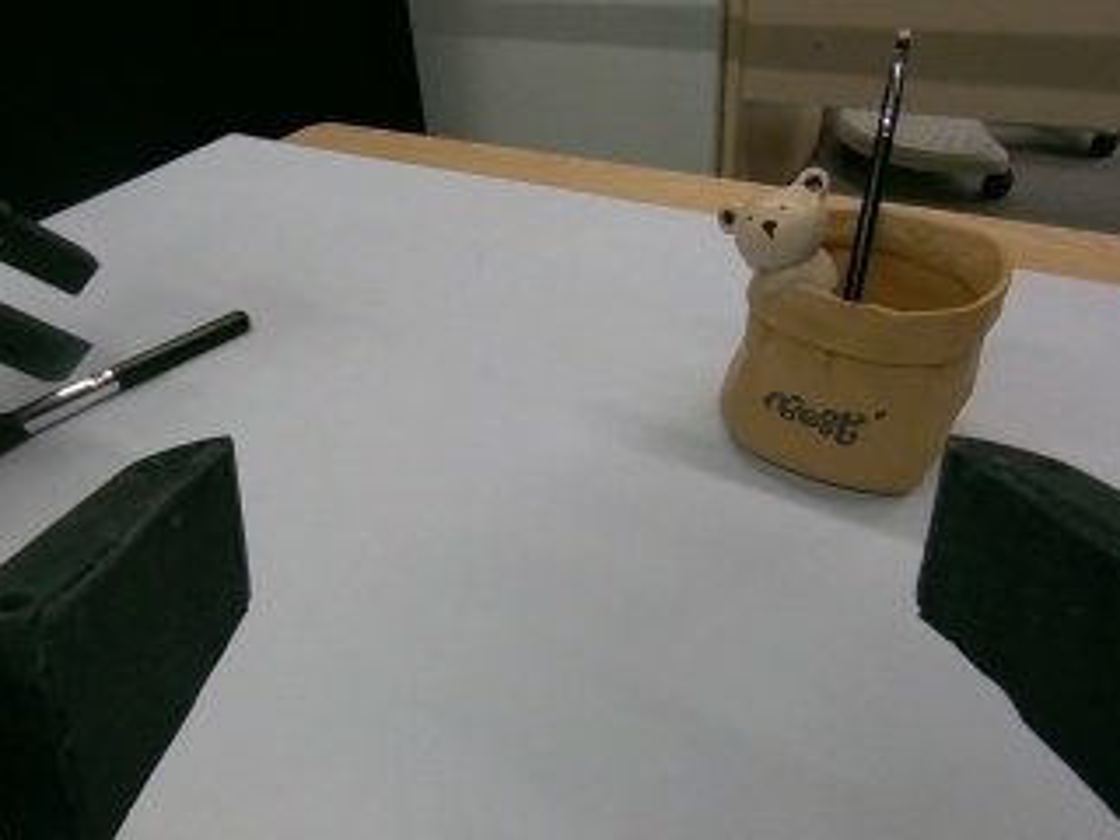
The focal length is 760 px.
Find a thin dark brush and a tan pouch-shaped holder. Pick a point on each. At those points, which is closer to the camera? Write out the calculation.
Thin dark brush: pixel (876, 166), depth: about 26.2 cm
Tan pouch-shaped holder: pixel (862, 358), depth: about 23.3 cm
Depths: 23.3 < 26.2
Closer to the camera: tan pouch-shaped holder
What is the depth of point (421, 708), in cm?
22.4
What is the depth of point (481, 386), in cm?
34.6
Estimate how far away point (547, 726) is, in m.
0.216
